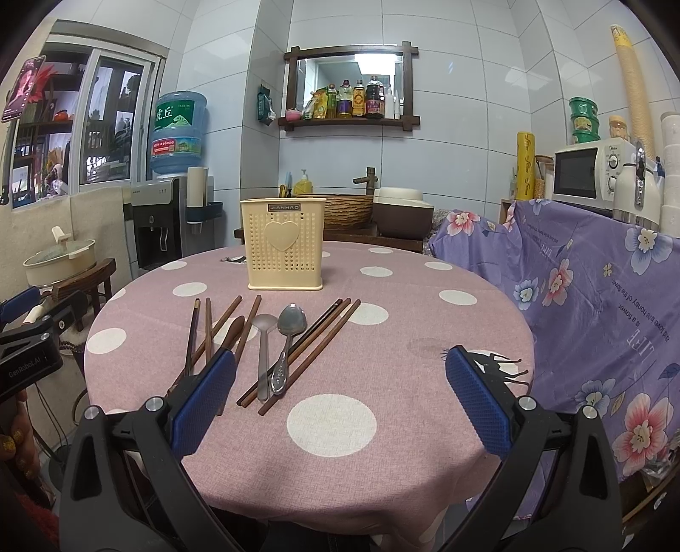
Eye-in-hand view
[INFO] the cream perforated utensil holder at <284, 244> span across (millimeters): 129
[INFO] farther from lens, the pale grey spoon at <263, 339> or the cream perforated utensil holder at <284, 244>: cream perforated utensil holder
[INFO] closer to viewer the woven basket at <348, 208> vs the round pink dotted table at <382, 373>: round pink dotted table
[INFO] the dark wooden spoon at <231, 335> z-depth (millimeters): 283
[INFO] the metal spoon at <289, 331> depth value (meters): 0.31
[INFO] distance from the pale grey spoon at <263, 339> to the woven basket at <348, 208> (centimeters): 81
